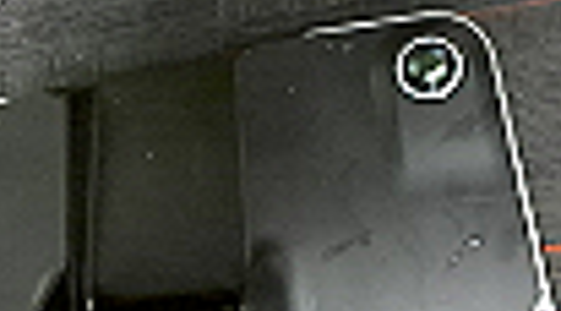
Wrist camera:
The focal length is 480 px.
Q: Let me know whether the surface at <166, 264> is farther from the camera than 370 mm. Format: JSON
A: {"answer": true}
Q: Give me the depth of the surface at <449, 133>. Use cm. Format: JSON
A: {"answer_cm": 39.1}
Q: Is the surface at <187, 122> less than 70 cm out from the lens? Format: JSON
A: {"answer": true}
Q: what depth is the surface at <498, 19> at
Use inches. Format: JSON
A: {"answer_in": 24.9}
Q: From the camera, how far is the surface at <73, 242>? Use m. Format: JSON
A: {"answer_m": 0.474}
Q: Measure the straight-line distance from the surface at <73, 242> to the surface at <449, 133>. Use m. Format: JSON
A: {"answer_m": 0.371}
